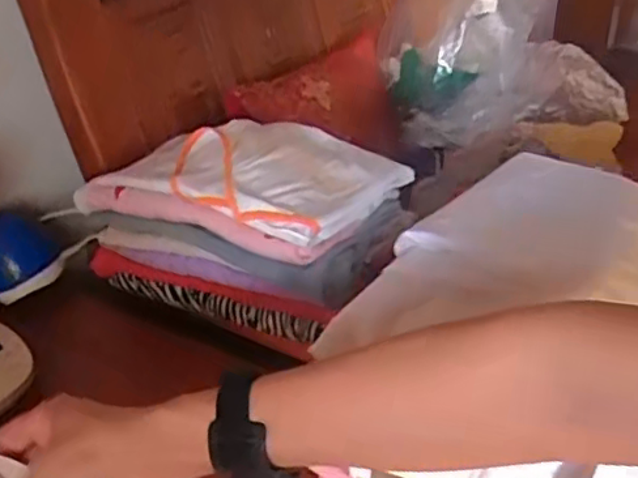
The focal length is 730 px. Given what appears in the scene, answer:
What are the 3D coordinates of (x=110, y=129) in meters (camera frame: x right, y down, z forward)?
(-0.231, -0.121, 0.813)

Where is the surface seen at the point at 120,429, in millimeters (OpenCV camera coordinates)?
(-118, 113, 436)

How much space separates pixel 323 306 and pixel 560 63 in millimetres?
615

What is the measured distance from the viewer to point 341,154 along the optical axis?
676 mm

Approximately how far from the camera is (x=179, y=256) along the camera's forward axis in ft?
2.193

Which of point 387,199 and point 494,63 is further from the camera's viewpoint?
point 494,63

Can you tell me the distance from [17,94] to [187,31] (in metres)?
0.220

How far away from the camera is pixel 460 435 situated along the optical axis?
1.160ft

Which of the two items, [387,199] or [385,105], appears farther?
[385,105]

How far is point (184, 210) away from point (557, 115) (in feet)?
2.089

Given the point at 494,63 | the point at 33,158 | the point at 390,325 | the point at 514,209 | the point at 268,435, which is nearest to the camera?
the point at 268,435

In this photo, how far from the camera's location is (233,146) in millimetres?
680

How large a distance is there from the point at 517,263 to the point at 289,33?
614 mm

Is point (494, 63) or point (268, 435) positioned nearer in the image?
point (268, 435)

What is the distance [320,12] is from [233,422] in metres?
0.776

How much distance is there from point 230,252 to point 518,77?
635 millimetres

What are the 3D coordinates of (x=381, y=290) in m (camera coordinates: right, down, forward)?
(0.045, 0.037, 0.524)

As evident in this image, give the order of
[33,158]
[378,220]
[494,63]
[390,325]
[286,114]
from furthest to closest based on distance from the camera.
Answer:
[494,63] > [286,114] > [33,158] > [378,220] > [390,325]

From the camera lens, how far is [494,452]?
361mm

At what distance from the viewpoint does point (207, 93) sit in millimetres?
922

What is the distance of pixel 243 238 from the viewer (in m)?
0.616

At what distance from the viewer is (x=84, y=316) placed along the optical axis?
800 millimetres

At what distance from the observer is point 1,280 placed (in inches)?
30.97
